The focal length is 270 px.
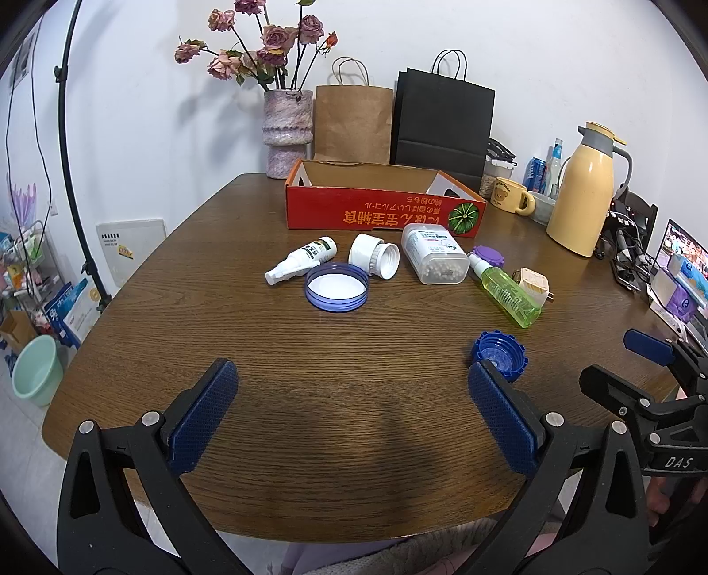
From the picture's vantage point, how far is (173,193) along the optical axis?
29.31 inches

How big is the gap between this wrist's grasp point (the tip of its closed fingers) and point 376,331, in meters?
0.12

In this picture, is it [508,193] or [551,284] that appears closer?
[551,284]

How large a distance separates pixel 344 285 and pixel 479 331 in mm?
151

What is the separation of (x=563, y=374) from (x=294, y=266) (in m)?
0.31

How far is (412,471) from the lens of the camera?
0.463ft

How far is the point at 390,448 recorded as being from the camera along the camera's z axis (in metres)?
0.16

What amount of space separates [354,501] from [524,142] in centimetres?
99.9

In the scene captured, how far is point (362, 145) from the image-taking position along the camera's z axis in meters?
0.64

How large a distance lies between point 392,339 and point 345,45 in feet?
2.46

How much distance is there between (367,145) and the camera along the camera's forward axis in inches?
25.37

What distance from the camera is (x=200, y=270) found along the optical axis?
0.30 metres

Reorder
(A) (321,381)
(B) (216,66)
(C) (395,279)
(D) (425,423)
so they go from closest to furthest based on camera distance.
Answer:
(D) (425,423) < (A) (321,381) < (C) (395,279) < (B) (216,66)

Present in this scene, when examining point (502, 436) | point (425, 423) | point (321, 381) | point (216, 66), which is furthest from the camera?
point (216, 66)

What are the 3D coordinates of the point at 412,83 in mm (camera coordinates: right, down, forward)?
(146, -480, 527)

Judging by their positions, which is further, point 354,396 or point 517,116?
point 517,116

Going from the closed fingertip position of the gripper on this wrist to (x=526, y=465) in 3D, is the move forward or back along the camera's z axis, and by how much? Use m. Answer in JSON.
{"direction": "back", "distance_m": 0.078}

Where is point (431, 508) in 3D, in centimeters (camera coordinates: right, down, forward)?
(4.8, 13.9, 11.8)

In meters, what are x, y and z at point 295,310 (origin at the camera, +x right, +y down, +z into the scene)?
(-0.055, 0.029, 0.260)

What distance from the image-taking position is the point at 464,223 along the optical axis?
424mm

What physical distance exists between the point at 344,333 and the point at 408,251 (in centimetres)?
14.7

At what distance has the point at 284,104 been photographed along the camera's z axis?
0.53 meters

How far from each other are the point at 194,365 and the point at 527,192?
76.6 cm

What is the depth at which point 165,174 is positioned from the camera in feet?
2.30

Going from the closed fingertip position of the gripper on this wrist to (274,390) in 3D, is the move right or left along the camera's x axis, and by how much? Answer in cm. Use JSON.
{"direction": "left", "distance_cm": 5.8}

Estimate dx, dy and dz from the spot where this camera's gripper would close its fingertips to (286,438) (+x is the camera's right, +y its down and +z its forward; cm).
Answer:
(-4.3, 7.0, 2.5)
